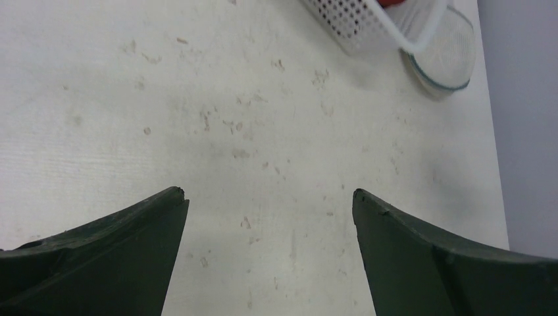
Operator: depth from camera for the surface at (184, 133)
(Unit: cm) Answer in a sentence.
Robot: The camera sees the surface at (184, 133) at a depth of 30.2 centimetres.
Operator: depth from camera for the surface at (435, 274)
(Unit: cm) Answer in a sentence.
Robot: The camera sees the surface at (435, 274) at a depth of 6.9 centimetres.
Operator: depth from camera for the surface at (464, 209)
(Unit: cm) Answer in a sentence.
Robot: The camera sees the surface at (464, 209) at a depth of 54.8 centimetres.
